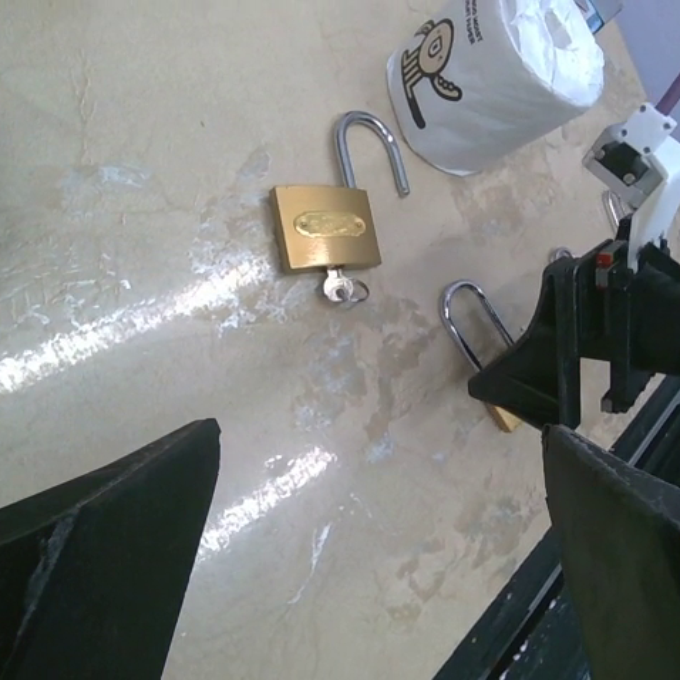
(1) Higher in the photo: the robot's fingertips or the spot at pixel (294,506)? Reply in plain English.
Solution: The robot's fingertips are higher in the photo.
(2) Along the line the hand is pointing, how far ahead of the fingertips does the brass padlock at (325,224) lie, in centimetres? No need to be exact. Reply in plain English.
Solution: The along-axis distance from the fingertips to the brass padlock at (325,224) works out to 20 centimetres.
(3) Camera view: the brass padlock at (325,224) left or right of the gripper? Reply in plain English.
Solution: Relative to the end effector, the brass padlock at (325,224) falls on the left.
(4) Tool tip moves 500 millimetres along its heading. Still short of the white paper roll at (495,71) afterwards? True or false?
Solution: False
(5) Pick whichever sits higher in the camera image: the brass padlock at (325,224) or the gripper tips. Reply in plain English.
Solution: The brass padlock at (325,224) is higher in the camera image.
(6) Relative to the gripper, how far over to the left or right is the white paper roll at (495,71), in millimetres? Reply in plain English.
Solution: I need to move sideways to line up with the white paper roll at (495,71), and the move is 63 millimetres right.
